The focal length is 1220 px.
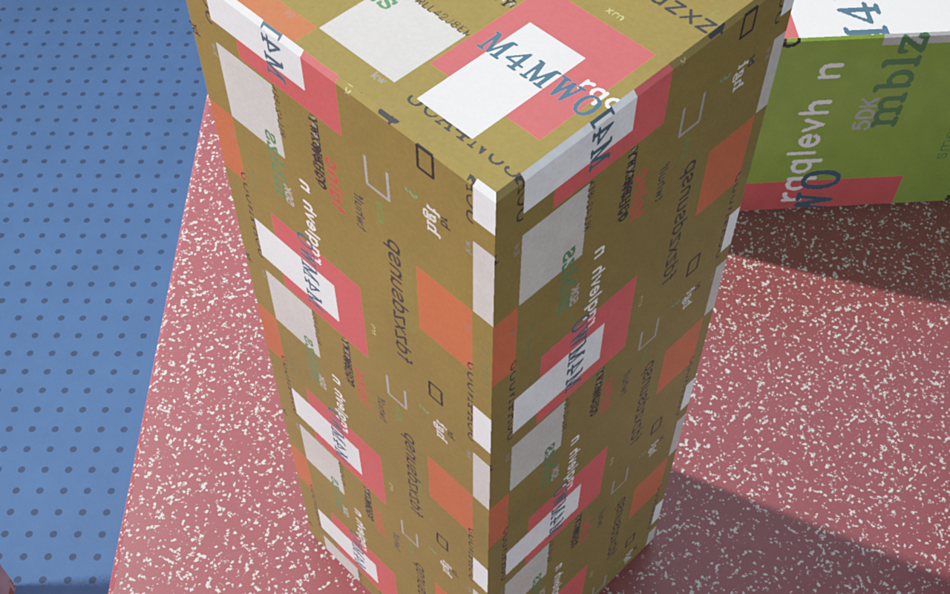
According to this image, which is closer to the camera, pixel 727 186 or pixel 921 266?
pixel 727 186

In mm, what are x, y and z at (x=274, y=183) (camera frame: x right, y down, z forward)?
(-34, -20, 208)

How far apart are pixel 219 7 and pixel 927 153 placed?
11.06 inches

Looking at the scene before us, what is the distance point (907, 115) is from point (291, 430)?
0.219 meters

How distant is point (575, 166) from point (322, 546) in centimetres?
19.9

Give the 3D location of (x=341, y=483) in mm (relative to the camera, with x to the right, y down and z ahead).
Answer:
(-31, 44, 287)

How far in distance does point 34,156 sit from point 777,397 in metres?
1.273

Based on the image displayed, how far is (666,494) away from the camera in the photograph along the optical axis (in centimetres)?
34.7

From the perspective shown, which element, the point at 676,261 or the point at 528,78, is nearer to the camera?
the point at 528,78

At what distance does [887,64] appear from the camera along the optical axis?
0.362 meters

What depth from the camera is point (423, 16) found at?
178 millimetres

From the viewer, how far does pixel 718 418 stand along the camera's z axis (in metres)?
0.362

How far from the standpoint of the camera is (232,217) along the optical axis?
1.346 ft

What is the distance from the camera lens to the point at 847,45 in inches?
13.98

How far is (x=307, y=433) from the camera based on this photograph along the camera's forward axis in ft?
0.930

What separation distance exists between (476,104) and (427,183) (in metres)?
0.013

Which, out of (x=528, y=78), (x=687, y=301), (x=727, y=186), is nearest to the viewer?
(x=528, y=78)

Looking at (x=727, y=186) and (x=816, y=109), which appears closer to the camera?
(x=727, y=186)

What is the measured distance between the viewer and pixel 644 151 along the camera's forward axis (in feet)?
0.594

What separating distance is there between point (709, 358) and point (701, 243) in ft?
0.517

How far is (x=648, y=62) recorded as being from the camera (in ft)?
0.563

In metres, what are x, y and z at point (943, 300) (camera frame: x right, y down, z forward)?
(0.150, 0.001, 0.389)

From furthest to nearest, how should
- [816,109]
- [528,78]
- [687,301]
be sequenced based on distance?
[816,109], [687,301], [528,78]
